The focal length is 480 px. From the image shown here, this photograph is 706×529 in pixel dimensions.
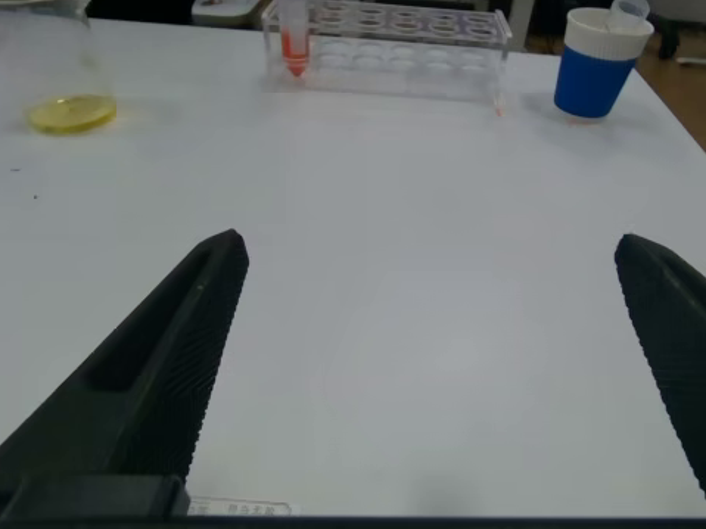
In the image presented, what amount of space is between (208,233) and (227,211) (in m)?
0.027

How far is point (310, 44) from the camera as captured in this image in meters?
0.498

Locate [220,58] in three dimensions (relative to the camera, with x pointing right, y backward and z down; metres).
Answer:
(-0.153, -0.571, -0.240)

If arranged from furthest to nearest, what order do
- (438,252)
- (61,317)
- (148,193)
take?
(148,193) > (438,252) > (61,317)

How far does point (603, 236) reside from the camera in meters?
0.345

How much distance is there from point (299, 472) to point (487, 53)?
0.436m

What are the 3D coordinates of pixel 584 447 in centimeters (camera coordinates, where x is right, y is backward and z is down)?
(11.6, -22.9, 9.2)

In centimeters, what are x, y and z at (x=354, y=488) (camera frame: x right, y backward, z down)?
(0.1, -21.8, 10.2)

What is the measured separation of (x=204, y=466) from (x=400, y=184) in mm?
251

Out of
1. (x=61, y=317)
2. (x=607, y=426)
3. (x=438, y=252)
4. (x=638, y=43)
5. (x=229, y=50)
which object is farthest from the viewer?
(x=229, y=50)

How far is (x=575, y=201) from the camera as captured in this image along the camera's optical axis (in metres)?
0.375

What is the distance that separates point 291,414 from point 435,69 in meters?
0.388

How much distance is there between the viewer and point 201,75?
21.08 inches

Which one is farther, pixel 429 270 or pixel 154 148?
pixel 154 148

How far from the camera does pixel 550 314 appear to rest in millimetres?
290

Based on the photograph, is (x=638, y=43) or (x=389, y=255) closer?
(x=389, y=255)

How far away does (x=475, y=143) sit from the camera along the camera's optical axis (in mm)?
440

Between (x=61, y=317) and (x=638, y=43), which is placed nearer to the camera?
(x=61, y=317)

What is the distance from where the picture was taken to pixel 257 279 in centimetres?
31.1

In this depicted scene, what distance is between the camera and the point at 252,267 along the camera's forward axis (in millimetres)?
319

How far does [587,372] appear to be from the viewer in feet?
0.852

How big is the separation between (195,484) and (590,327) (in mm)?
233

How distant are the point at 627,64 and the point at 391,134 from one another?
23.0cm
